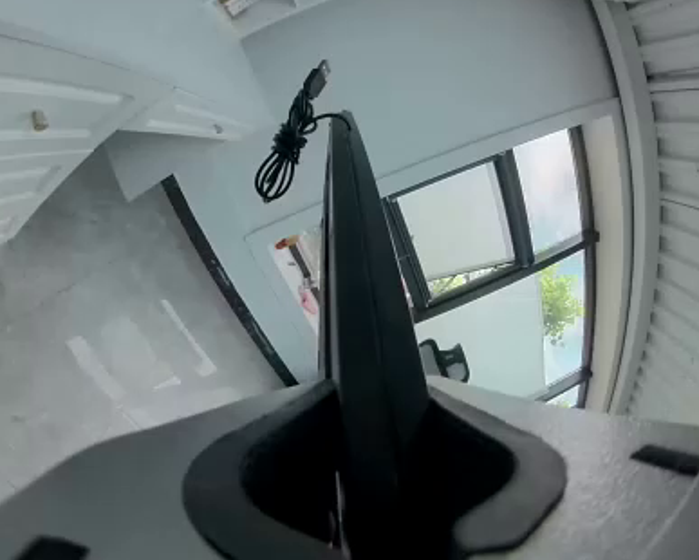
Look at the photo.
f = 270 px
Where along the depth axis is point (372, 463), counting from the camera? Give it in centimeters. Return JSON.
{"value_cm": 8.7}
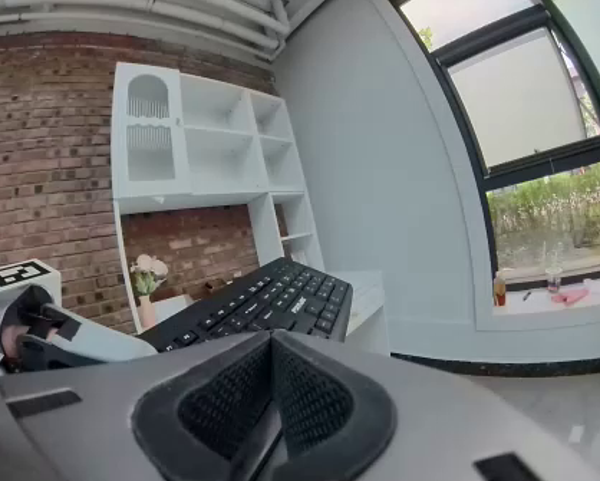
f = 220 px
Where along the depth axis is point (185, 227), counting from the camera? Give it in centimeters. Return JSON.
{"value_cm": 108.0}
